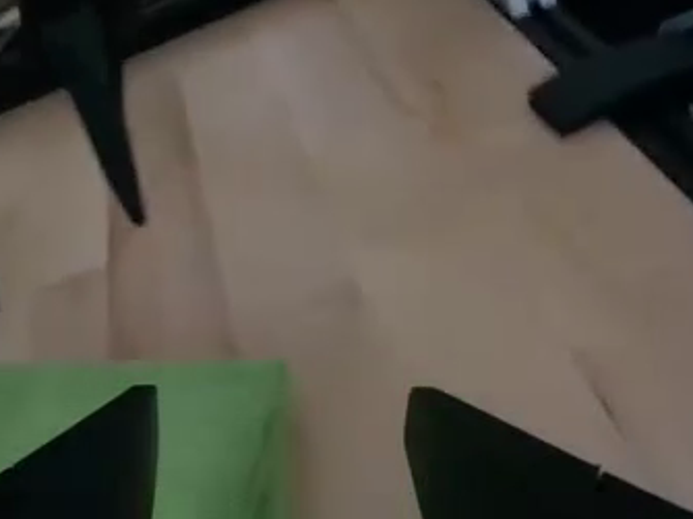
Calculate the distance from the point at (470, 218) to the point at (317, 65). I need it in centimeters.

13.1 cm.

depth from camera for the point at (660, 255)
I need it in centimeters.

21.6 cm.

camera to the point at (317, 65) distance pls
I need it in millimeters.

330 mm.

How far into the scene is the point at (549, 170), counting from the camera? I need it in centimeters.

25.0 cm.

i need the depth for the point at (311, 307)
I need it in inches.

9.1 in.

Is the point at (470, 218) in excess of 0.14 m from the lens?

Yes.

